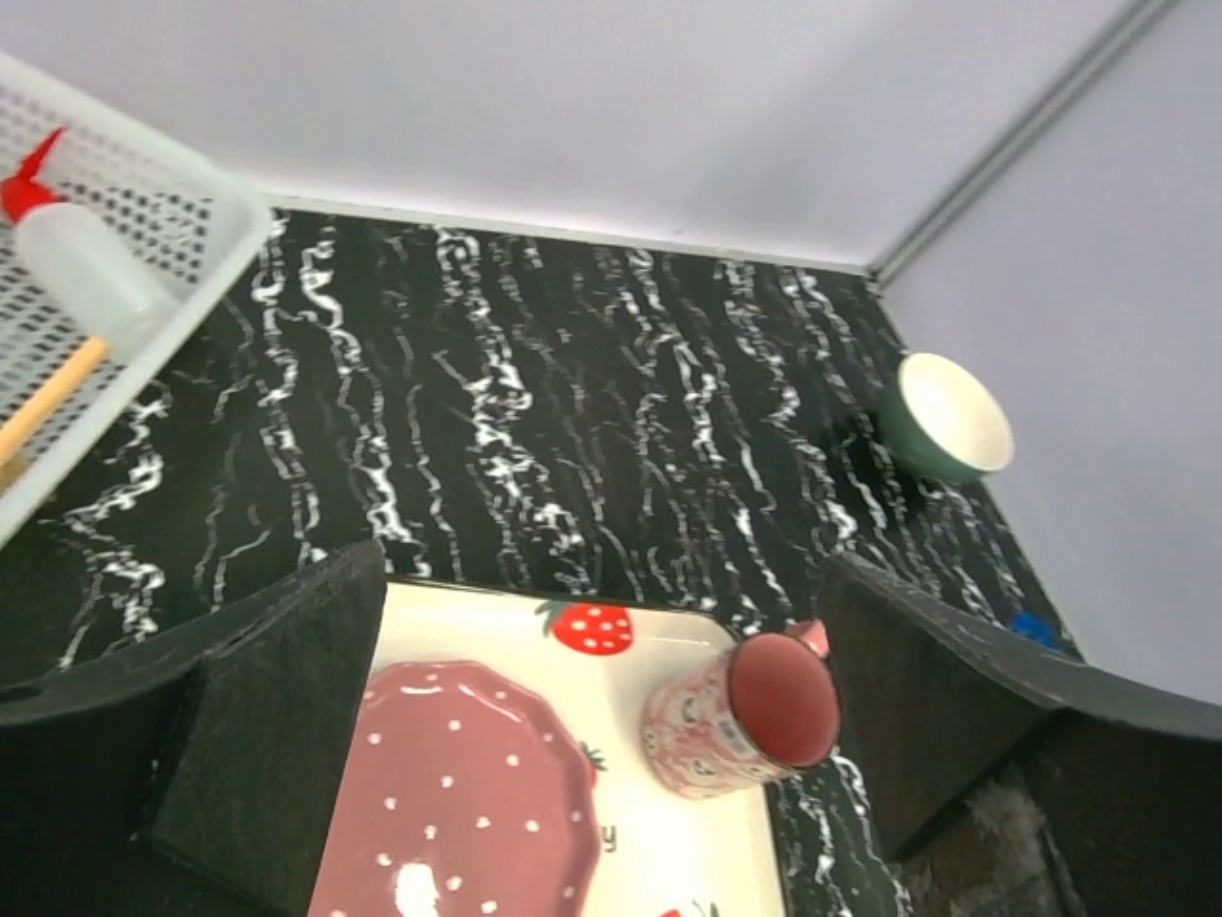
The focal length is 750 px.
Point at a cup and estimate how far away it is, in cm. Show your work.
Location: (753, 717)
Edge pixels: (723, 653), (757, 785)
Apparent span = sqrt((757 - 723)**2 + (785 - 653)**2) = 136 px
True span ~ 8.3 cm
Distance = focal length * true span / apparent span = 750 * 8.3 / 136 = 45.8 cm
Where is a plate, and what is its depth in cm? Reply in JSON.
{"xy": [464, 807], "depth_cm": 45.0}
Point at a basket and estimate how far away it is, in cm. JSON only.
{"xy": [193, 220], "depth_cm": 51.6}
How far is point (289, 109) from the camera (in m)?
0.60
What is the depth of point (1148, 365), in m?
0.80
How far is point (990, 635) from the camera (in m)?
0.10
